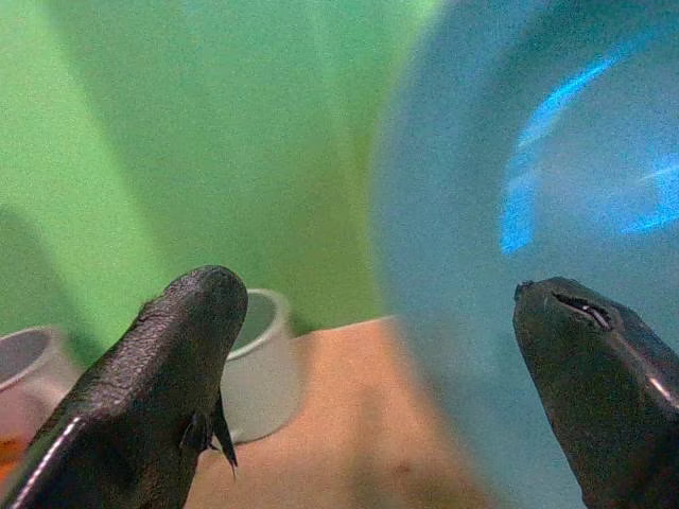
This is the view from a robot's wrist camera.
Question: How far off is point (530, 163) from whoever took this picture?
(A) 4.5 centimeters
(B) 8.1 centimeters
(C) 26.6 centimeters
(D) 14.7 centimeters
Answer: D

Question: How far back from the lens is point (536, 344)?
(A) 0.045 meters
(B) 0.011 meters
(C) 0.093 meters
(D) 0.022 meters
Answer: C

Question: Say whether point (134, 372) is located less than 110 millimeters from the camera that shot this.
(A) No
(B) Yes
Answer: B

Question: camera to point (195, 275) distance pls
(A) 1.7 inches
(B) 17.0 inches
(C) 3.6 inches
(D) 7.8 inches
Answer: C

